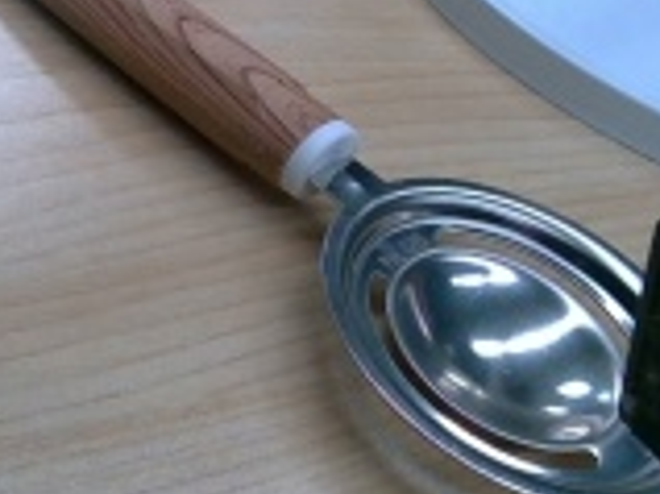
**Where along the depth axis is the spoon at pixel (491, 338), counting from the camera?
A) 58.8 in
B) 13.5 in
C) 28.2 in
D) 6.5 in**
D

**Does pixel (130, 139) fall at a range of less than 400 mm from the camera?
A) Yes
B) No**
A

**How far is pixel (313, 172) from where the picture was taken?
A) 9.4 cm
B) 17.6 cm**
B

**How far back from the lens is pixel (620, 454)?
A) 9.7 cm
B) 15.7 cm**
B

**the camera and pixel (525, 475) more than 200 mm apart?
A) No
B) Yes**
A

